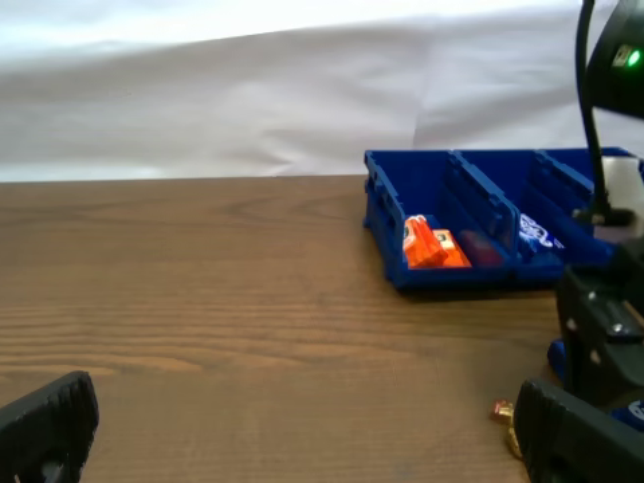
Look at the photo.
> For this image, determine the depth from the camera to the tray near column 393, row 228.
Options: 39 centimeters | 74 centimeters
39 centimeters
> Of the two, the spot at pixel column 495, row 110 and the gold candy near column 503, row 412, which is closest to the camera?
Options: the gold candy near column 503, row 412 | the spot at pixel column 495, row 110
the gold candy near column 503, row 412
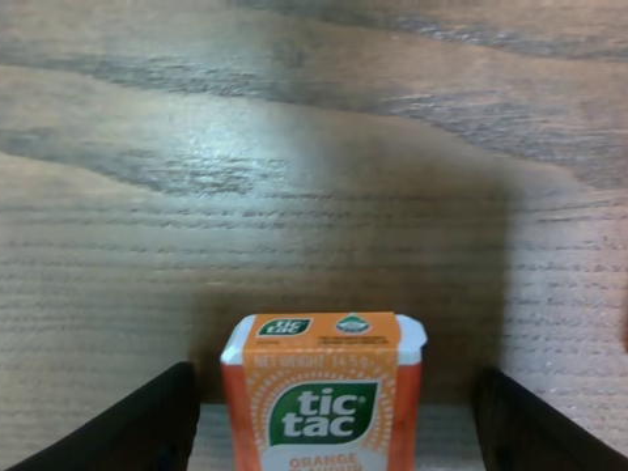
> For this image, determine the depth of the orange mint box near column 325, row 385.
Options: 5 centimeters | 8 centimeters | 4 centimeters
8 centimeters
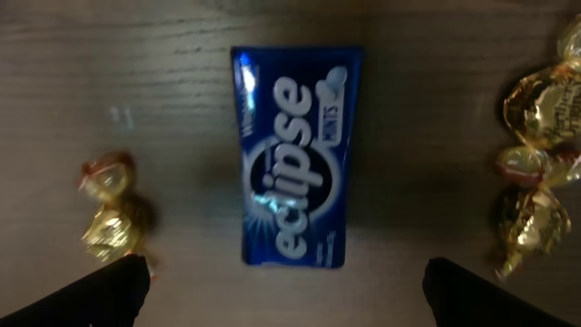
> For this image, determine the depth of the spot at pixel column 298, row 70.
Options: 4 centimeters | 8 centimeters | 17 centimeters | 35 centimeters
8 centimeters
